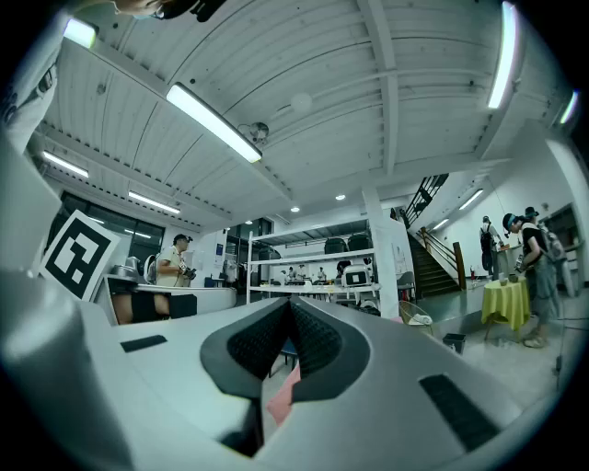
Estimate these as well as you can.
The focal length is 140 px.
(1) Would you say pixel (255, 197) sits under 4 ft away from the camera? Write 1 for yes and 0 for no.
Solution: 0
(2) More than 10 ft between the camera and pixel (326, 160)? Write 1 for yes and 0 for no.
Solution: 0
(3) the depth at pixel (329, 165), in feet? Use a full sentence.
Solution: From the lens, pixel (329, 165) is about 6.7 ft away.
(4) In this picture, how far from the camera is pixel (335, 125), in feet? Use a full sentence.
Solution: The distance between the lens and pixel (335, 125) is 4.5 ft.
(5) I'm trying to tell which is farther from the camera, pixel (317, 175) or pixel (235, 274). Use a full sentence.
Solution: Of pixel (317, 175) and pixel (235, 274), the one with the larger depth is pixel (235, 274).
